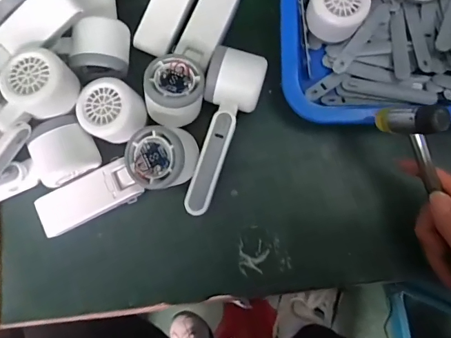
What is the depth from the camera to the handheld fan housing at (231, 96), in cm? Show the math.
Edges: (242, 51), (195, 215)
Real size parallel to the image plane ≈ 16.9 cm
Apparent size = √((242 - 195)² + (215 - 51)²) = 171 px
Focal length ≈ 400 px
Depth = focal length × real size / apparent size = 400 × 16.9 / 171 = 39.5 cm
